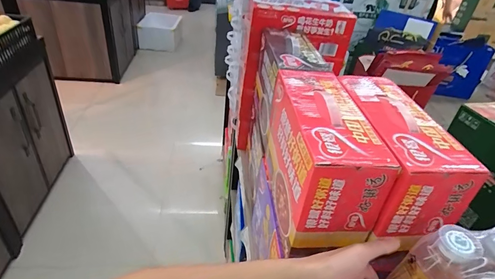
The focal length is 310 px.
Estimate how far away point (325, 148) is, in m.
0.47
